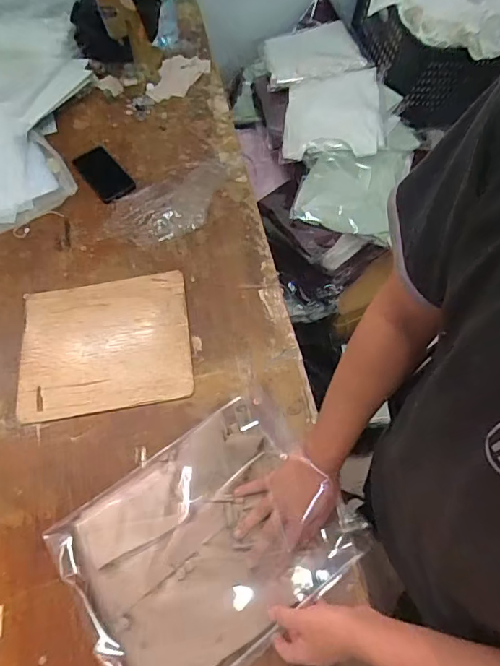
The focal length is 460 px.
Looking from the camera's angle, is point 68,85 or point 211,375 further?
point 68,85

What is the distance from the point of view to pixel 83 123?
1076mm

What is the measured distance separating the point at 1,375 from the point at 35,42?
36.82 inches

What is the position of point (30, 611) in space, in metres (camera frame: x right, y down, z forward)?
(-0.288, 0.366, 0.606)

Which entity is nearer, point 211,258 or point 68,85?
point 211,258

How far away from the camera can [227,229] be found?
35.29 inches

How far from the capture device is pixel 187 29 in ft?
4.033

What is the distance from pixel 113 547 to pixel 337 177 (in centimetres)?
105.4

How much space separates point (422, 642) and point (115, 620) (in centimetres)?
36.1

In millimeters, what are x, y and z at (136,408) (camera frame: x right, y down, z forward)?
(-179, 119, 728)

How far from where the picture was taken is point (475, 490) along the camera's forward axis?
0.328m

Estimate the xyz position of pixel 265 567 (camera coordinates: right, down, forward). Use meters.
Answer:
(0.020, 0.301, 0.593)

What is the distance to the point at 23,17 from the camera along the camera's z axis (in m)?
1.162

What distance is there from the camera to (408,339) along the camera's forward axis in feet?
1.610

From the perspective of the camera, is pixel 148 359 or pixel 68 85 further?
pixel 68 85

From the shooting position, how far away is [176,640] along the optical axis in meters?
0.548

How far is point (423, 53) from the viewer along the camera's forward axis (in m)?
1.185

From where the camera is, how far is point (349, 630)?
1.525 feet

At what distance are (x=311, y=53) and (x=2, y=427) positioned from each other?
3.981 feet

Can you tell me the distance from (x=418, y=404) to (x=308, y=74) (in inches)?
45.75

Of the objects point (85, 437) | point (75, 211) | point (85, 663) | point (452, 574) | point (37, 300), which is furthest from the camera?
point (75, 211)

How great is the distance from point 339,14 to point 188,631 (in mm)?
1613

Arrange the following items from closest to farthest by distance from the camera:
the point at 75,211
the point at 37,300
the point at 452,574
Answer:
the point at 452,574 < the point at 37,300 < the point at 75,211
